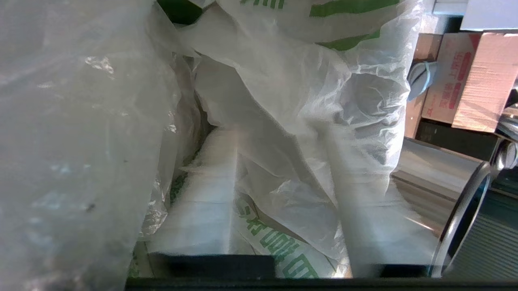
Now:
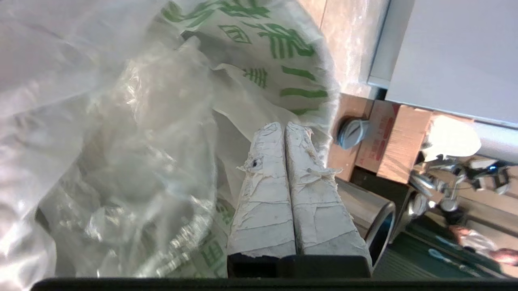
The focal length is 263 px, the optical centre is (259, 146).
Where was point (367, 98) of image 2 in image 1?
[433, 33]
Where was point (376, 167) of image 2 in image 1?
[450, 116]
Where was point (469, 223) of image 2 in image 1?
out of view
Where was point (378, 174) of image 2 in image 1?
[453, 125]
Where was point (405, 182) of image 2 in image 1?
[492, 130]
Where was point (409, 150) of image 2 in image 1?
[496, 90]
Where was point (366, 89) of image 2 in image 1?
[431, 22]
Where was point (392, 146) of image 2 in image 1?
[472, 88]
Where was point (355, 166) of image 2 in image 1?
[422, 119]
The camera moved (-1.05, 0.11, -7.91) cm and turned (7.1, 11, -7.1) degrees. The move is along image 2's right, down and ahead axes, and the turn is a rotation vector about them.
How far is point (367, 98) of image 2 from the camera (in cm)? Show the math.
Same point in image 1: (433, 33)
Lens distortion: small
Without the rotation = (433, 33) rotated by (-7.1, -11, 7.1) degrees = (372, 95)
Parallax in x = 372 − 367 = 5 px, too small to triangulate
Depth ≈ 103.9 cm
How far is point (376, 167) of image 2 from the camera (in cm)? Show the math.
Same point in image 1: (450, 116)
Lens distortion: small
Without the rotation = (450, 116) rotated by (-7.1, -11, 7.1) degrees = (382, 168)
Parallax in x = 382 − 376 = 6 px, too small to triangulate
Depth ≈ 108.1 cm
